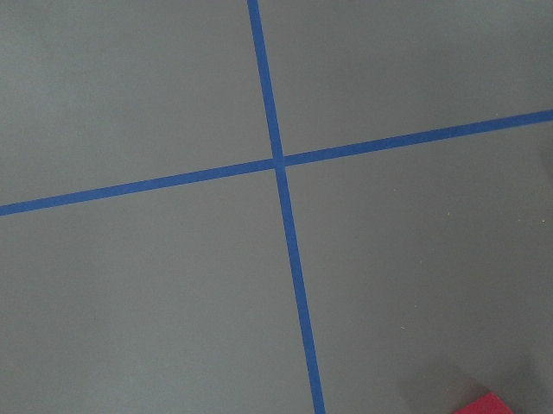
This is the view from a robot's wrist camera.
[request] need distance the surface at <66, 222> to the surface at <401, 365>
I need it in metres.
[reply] 0.356 m
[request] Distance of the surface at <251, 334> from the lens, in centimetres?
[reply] 38.8 cm
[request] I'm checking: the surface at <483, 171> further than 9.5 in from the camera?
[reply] yes
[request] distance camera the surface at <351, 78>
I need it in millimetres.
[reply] 378 mm
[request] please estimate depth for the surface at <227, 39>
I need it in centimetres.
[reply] 39.0 cm
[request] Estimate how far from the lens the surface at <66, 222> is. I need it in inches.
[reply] 16.0 in
